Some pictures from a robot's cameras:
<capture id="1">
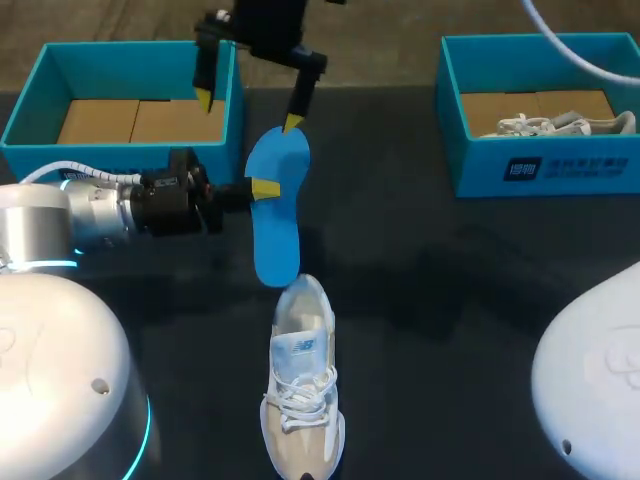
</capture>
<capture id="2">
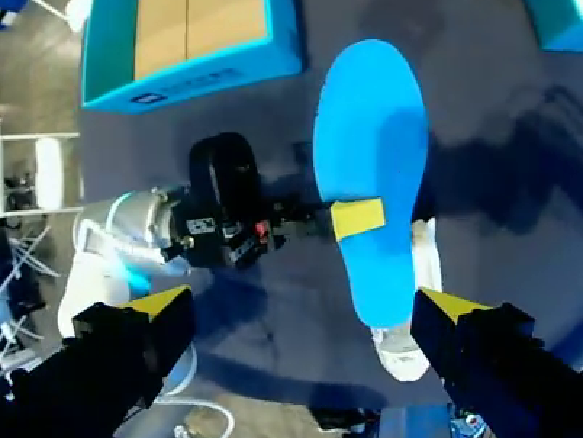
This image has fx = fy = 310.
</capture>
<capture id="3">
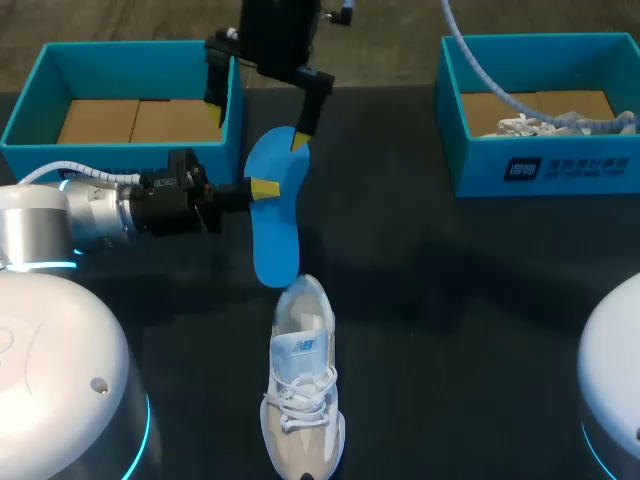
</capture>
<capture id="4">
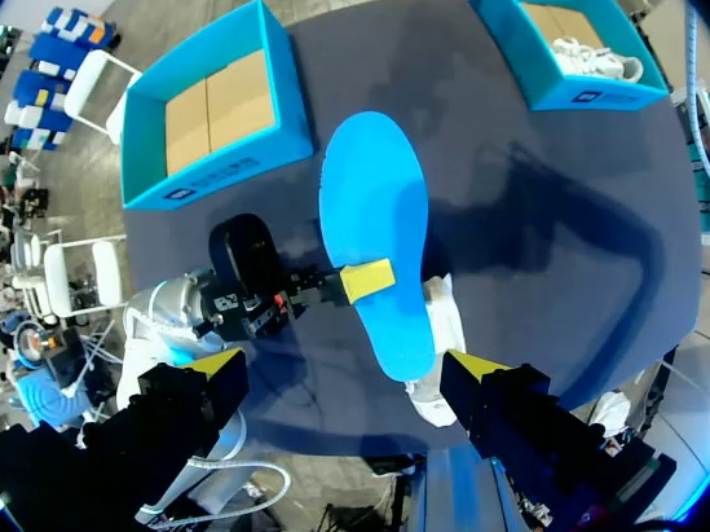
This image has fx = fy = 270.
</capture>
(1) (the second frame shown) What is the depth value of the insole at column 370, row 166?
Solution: 22.6 cm from the camera.
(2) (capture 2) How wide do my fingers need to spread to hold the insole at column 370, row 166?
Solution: Somewhere near 8.1 cm.
